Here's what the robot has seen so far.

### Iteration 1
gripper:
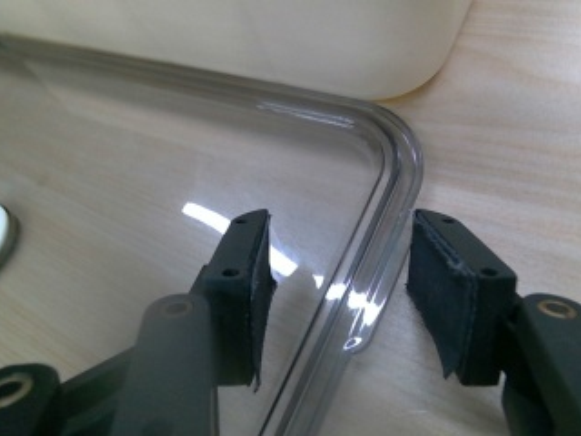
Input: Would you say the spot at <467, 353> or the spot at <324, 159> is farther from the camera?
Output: The spot at <324, 159> is the more distant one.

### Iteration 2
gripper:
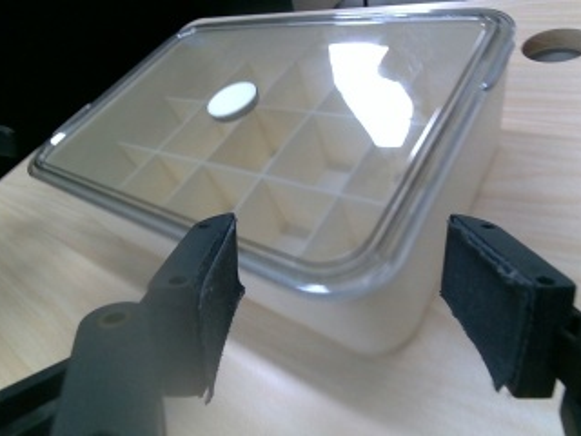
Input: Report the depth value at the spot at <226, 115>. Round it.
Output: About 25 cm.
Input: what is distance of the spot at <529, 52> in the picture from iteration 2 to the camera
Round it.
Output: It's 33 cm away.
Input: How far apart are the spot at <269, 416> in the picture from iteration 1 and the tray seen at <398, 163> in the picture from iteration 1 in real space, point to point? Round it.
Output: Looks like 8 cm.
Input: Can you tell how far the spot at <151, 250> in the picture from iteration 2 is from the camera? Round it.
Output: That's 30 cm.
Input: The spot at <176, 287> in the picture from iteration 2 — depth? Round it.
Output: Somewhere near 7 cm.
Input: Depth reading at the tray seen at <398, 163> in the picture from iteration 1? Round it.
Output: It's 13 cm away.
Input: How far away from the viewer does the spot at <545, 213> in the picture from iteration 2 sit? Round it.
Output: 22 cm.
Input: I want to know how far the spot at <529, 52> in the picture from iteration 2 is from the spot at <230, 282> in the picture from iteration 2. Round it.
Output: approx 36 cm
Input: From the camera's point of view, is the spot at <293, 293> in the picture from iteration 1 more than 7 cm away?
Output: Yes
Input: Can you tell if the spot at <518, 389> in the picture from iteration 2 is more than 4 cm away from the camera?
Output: Yes
